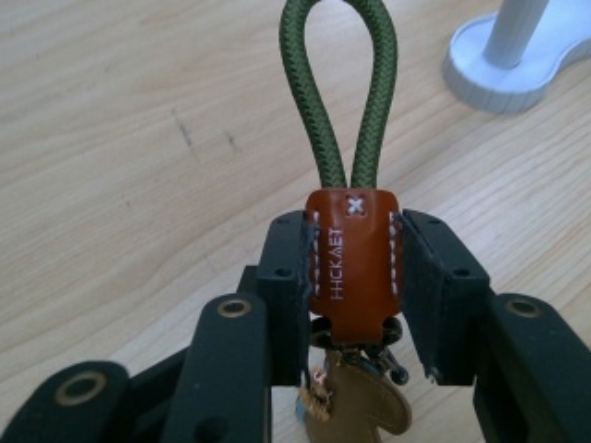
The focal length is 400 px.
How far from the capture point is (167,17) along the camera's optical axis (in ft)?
0.876

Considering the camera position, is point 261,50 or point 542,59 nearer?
point 542,59

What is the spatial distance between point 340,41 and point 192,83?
0.305 feet

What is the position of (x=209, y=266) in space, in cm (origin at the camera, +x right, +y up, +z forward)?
(-4.1, -2.2, 19.3)

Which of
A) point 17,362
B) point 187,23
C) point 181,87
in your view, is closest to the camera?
point 17,362

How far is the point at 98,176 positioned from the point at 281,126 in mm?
102

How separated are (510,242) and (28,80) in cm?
29.2

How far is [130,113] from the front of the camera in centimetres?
23.5

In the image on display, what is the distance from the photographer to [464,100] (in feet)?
0.712

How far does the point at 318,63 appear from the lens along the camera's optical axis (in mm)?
238

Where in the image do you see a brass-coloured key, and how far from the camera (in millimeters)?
(357, 407), 96 millimeters

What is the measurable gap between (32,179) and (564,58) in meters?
0.296

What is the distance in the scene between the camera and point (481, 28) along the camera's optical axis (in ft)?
0.729

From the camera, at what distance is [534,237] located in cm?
18.4

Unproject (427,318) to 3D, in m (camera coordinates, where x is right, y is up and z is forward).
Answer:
(0.027, -0.020, 0.081)

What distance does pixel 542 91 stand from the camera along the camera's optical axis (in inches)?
8.09

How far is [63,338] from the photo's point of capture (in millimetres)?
185

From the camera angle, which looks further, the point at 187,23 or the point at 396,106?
the point at 187,23
